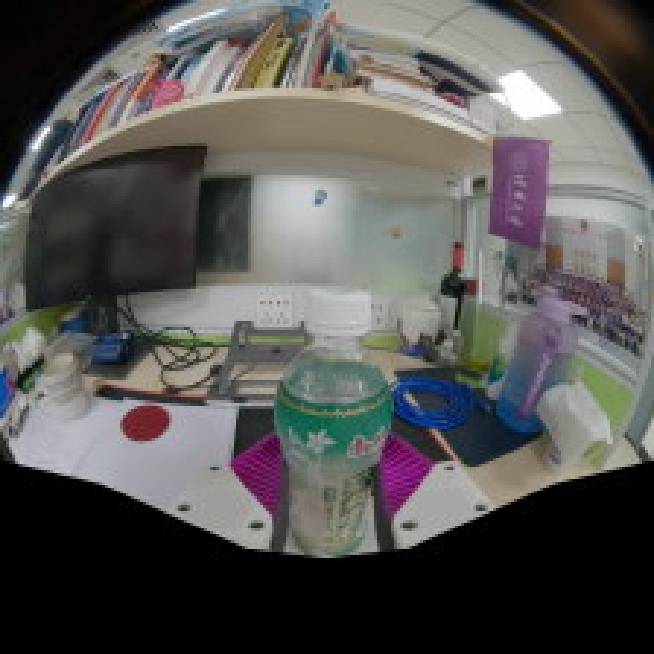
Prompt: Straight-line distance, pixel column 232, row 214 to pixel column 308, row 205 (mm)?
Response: 175 mm

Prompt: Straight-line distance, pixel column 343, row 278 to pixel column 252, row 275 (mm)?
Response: 213 mm

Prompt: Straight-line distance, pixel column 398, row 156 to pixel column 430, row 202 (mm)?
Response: 162 mm

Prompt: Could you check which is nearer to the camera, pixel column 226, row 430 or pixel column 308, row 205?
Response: Pixel column 226, row 430

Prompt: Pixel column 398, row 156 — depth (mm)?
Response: 462 mm

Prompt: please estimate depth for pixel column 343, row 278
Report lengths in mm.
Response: 600 mm

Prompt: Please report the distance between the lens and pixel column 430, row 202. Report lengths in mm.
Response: 566 mm

